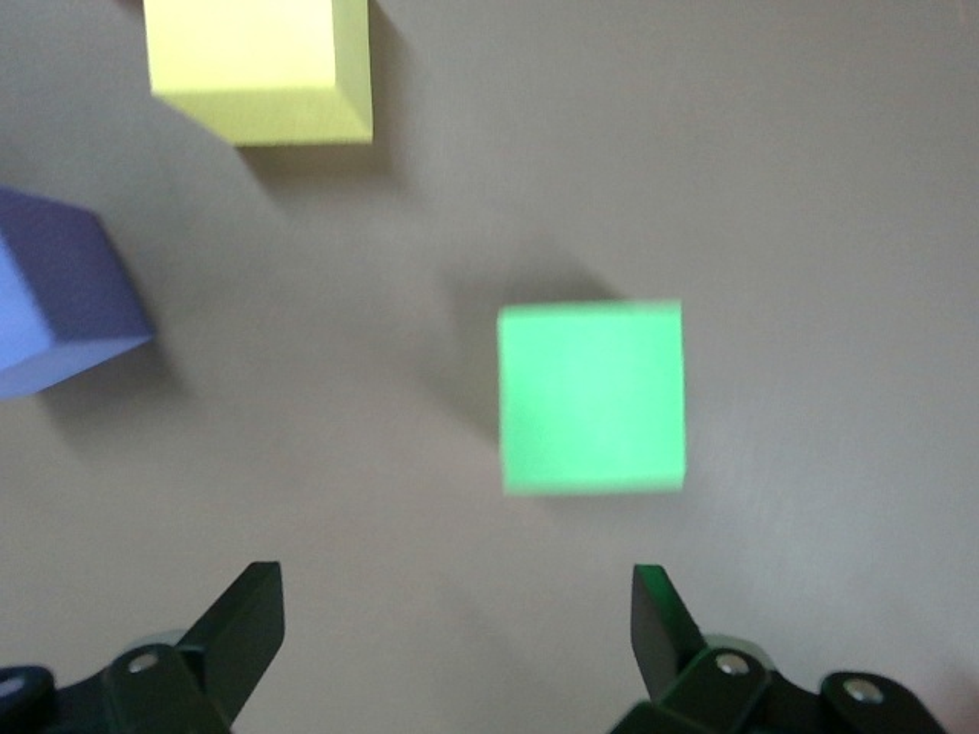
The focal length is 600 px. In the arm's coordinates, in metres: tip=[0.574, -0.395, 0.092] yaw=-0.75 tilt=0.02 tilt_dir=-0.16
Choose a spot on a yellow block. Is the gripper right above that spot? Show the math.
Yellow block: pixel (269, 72)
Spot straight below the gripper: (467, 496)
Error right in the image ≈ -0.058 m
Error up in the image ≈ 0.158 m
Image right, in the arm's axes = (cos(yaw), sin(yaw)) = (cos(-0.75), sin(-0.75)) = (0.732, -0.682)
Image up, in the arm's axes = (-sin(yaw), cos(yaw)) = (0.682, 0.732)
Move = error right * image right + error up * image up = -0.058 * (0.732, -0.682) + 0.158 * (0.682, 0.732) = (0.065, 0.155) m
Goal = tip + move = (0.574, -0.395) + (0.065, 0.155) = (0.639, -0.240) m
Length of the move = sqrt(0.065^2 + 0.155^2) = 0.168 m
Lined up (within 0.02 m)? 0.168 >= 0.02, so no
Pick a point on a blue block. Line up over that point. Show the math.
Blue block: pixel (72, 314)
Spot straight below the gripper: (467, 496)
Error right in the image ≈ -0.141 m
Error up in the image ≈ 0.082 m
Image right, in the arm's axes = (cos(yaw), sin(yaw)) = (cos(-0.75), sin(-0.75)) = (0.732, -0.682)
Image up, in the arm's axes = (-sin(yaw), cos(yaw)) = (0.682, 0.732)
Move = error right * image right + error up * image up = -0.141 * (0.732, -0.682) + 0.082 * (0.682, 0.732) = (-0.047, 0.156) m
Goal = tip + move = (0.574, -0.395) + (-0.047, 0.156) = (0.527, -0.239) m
Length of the move = sqrt((-0.047)^2 + 0.156^2) = 0.163 m
Lined up before moving (within 0.02 m)? 0.163 >= 0.02, so no
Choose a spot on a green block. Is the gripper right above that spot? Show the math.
Green block: pixel (589, 370)
Spot straight below the gripper: (467, 496)
Error right in the image ≈ 0.044 m
Error up in the image ≈ 0.059 m
Image right, in the arm's axes = (cos(yaw), sin(yaw)) = (cos(-0.75), sin(-0.75)) = (0.732, -0.682)
Image up, in the arm's axes = (-sin(yaw), cos(yaw)) = (0.682, 0.732)
Move = error right * image right + error up * image up = 0.044 * (0.732, -0.682) + 0.059 * (0.682, 0.732) = (0.072, 0.013) m
Goal = tip + move = (0.574, -0.395) + (0.072, 0.013) = (0.646, -0.382) m
Length of the move = sqrt(0.072^2 + 0.013^2) = 0.073 m
Lined up (within 0.02 m)? 0.073 >= 0.02, so no
